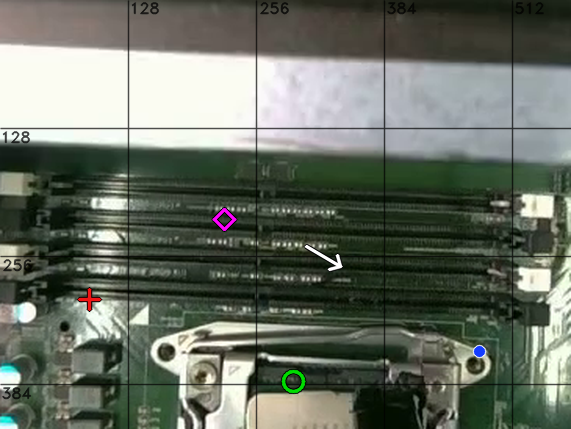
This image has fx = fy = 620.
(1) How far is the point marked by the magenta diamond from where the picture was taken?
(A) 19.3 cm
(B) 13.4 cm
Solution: (A) 19.3 cm
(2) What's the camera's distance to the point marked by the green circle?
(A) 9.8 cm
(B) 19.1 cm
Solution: (B) 19.1 cm
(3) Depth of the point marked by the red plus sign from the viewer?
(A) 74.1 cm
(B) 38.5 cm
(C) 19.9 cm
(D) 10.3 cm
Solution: (C) 19.9 cm
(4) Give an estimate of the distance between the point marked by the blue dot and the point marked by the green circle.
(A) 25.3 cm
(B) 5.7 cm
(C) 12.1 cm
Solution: (B) 5.7 cm
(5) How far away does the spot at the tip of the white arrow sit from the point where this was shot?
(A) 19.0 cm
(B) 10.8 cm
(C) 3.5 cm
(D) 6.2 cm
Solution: (A) 19.0 cm
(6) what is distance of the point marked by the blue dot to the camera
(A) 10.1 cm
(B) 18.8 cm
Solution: (B) 18.8 cm
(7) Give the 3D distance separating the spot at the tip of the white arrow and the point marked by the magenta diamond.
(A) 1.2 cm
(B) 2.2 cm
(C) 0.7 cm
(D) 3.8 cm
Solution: (D) 3.8 cm
